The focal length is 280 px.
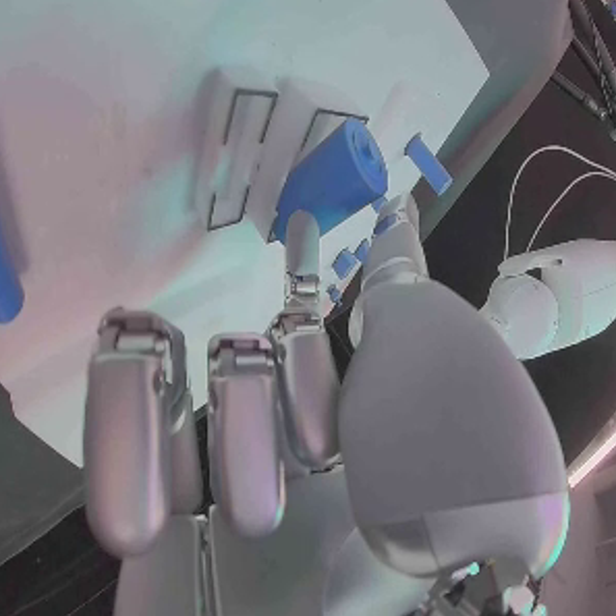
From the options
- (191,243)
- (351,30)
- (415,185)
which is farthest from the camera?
(415,185)

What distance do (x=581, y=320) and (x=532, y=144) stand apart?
0.446 m

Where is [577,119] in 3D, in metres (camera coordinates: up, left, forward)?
(0.356, -0.603, 0.385)

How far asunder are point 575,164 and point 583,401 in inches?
25.34

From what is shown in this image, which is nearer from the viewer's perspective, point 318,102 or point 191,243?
point 318,102

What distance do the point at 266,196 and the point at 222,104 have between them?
48 millimetres

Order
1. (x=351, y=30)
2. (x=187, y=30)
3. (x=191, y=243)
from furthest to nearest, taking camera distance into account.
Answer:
(x=191, y=243) → (x=351, y=30) → (x=187, y=30)

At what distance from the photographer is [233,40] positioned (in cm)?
7.8

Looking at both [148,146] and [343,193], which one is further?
[343,193]

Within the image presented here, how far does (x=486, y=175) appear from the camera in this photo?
0.569 meters

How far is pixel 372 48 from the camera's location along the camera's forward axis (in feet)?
0.380

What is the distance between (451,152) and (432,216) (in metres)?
0.257

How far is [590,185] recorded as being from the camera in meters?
0.402

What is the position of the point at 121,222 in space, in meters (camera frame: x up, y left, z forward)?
(0.027, 0.076, 0.099)

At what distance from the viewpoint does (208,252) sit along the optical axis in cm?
15.3

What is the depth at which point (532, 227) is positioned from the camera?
0.523 meters

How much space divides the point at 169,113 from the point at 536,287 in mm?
358

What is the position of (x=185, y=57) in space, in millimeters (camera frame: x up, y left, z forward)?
(63, 41, 72)

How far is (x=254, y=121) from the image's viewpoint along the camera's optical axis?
0.096 metres

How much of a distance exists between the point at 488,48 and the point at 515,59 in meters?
0.110

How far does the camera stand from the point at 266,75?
0.095m

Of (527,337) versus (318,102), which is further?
(527,337)

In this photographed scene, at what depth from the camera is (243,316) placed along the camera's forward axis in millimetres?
247
